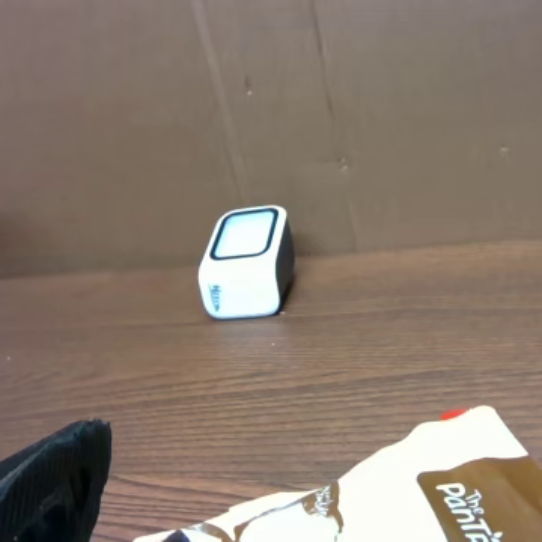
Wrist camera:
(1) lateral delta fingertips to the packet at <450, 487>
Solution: 51 millimeters to the right
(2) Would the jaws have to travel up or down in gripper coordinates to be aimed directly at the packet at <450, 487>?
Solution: down
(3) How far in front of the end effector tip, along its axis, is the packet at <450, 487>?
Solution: 102 millimeters
